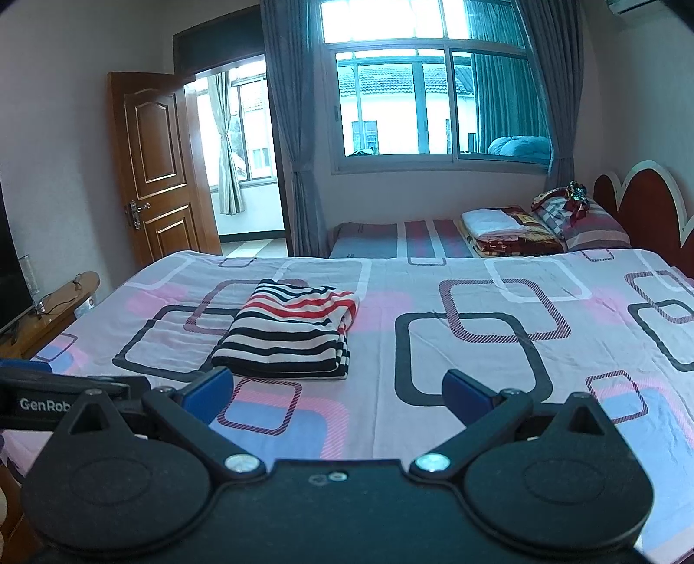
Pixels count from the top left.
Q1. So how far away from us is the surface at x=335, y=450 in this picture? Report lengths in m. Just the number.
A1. 0.36

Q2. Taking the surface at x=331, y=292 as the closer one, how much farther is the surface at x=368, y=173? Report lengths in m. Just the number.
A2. 1.44

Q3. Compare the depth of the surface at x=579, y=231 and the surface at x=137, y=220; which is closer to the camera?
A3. surface at x=579, y=231

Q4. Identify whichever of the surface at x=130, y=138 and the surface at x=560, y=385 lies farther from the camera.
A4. surface at x=130, y=138

